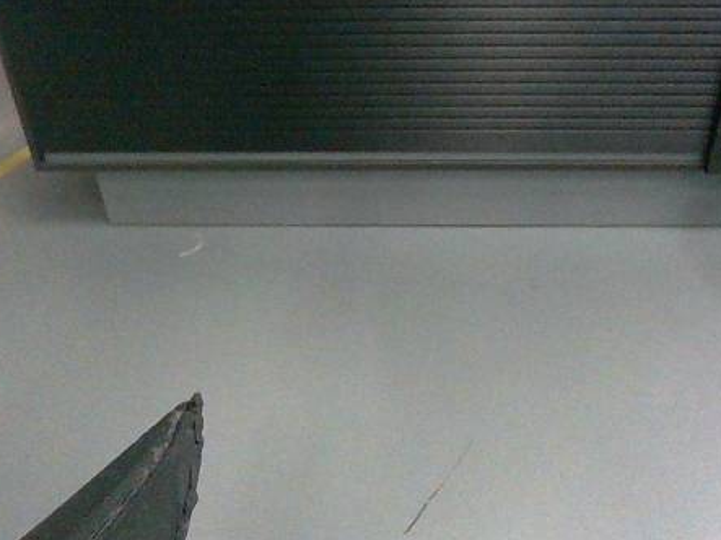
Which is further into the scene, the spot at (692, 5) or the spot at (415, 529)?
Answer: spot at (692, 5)
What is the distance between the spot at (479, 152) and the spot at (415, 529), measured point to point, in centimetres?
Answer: 74.7
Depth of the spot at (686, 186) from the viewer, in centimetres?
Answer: 129.3
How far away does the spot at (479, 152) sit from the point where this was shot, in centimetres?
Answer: 125.5
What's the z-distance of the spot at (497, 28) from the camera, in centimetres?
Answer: 114.0
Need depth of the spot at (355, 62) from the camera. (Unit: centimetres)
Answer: 119.3
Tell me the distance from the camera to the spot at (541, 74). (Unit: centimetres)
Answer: 117.1
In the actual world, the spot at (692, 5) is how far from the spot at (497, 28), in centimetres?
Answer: 33.5
